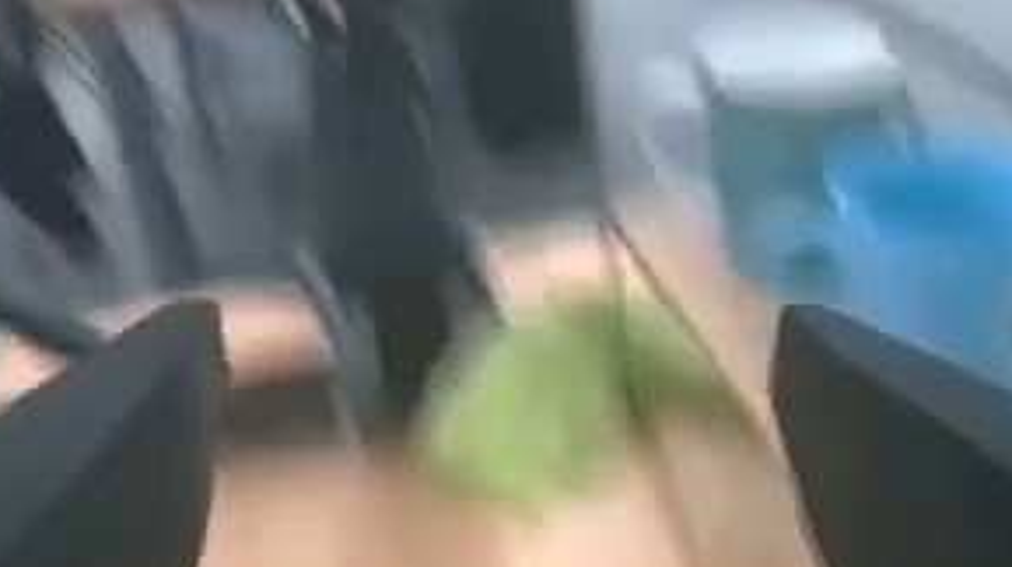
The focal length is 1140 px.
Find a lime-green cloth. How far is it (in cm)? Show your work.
Location: (537, 383)
Edges: (519, 320), (604, 473)
Size in the image = √((604 − 519)² + (473 − 320)²) = 175 px
Actual size ≈ 10.8 cm
Depth = focal length × actual size / size in the image = 1140 × 10.8 / 175 = 70.4 cm
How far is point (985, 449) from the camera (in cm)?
7.7
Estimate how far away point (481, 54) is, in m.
2.528
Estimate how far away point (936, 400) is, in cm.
8.5
